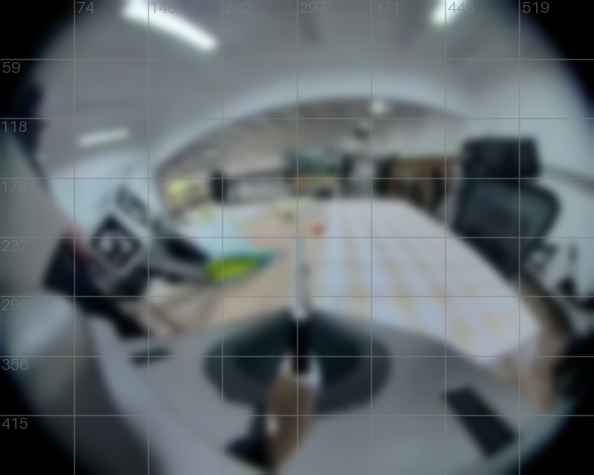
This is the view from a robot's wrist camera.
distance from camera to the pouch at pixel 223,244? about 0.252 meters
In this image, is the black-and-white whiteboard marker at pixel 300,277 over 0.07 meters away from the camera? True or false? true
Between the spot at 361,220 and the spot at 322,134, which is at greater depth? the spot at 322,134
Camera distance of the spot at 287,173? about 2.586 meters
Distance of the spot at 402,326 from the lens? about 0.137 meters
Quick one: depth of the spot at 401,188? about 3.873 meters
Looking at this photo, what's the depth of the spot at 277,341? about 0.085 meters
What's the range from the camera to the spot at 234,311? about 0.187 meters
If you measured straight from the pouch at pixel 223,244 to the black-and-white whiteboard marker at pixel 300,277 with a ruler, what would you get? about 0.199 meters
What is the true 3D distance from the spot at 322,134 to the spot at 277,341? about 5.807 meters
